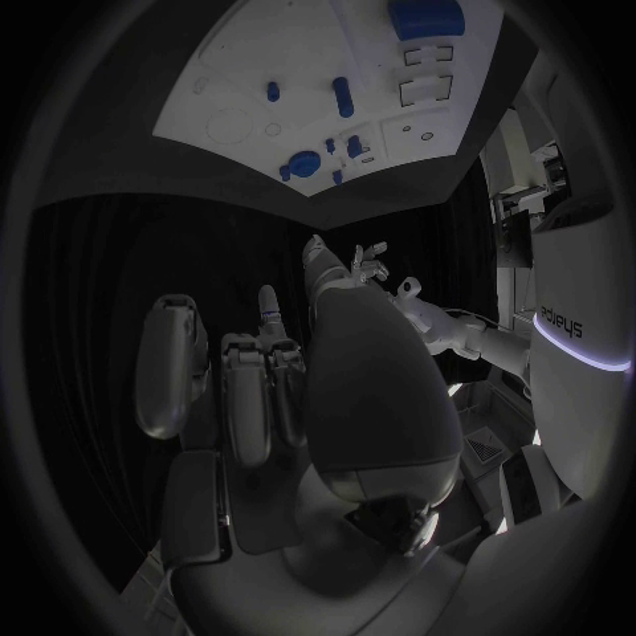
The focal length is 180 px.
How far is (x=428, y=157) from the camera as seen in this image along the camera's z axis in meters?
0.280

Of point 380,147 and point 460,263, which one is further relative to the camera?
point 460,263

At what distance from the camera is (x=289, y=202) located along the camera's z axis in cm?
47.5

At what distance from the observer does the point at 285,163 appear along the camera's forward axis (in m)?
0.290

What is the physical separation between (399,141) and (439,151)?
0.111 m

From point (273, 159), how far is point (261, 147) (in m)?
0.040

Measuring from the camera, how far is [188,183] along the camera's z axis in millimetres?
254

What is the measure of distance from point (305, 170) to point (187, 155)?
0.213 m

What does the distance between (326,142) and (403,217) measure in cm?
104.1

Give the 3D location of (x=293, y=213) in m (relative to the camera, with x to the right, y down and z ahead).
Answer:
(-0.068, -0.284, 0.569)

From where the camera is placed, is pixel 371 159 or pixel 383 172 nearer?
pixel 371 159

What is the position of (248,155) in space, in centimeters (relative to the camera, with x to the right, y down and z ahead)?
(-10.9, -21.9, 24.1)

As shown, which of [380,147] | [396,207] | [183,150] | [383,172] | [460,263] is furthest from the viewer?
[460,263]

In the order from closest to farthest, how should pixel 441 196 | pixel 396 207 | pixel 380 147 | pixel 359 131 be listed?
1. pixel 359 131
2. pixel 380 147
3. pixel 441 196
4. pixel 396 207

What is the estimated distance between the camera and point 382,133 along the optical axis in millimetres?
225

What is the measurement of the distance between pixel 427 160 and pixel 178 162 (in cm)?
50.1

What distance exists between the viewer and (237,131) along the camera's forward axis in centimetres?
18.5

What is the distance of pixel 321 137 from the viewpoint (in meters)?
0.235

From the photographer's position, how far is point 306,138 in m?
0.234

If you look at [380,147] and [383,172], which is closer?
[380,147]

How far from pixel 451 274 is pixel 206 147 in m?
1.543

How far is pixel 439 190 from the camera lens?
1.485 ft

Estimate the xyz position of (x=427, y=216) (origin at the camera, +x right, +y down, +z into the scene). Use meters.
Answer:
(0.879, -0.623, 1.123)
